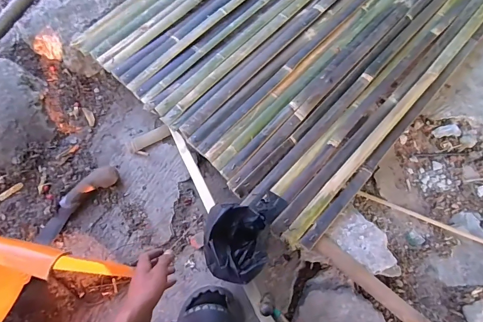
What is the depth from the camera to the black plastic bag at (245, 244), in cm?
62.0
